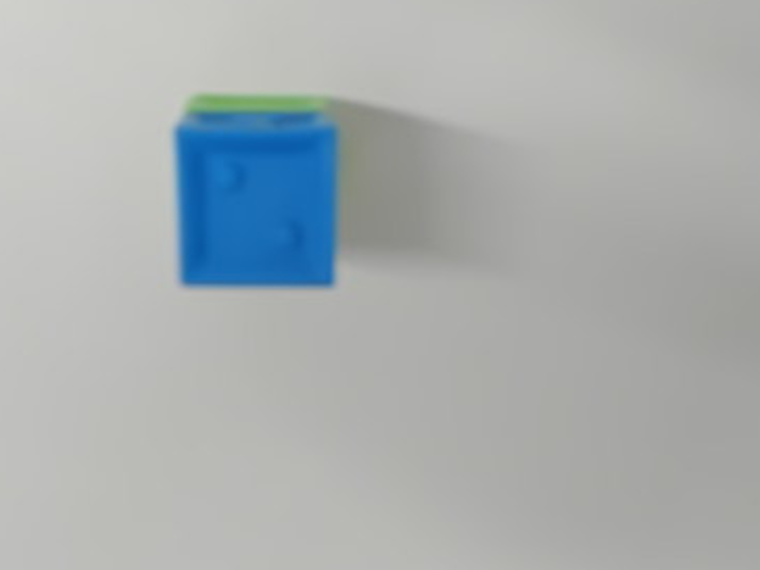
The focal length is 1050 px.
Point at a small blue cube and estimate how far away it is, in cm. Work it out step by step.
Location: (253, 153)
Opposite edges: (180, 191), (335, 191)
Size in pixels = 335 - 180 = 155 px
Actual size ≈ 5.1 cm
Depth = focal length · actual size / size in pixels = 1050 · 5.1 / 155 = 34.5 cm
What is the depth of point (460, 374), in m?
0.470
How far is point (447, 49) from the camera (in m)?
0.432
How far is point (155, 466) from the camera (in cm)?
48.2
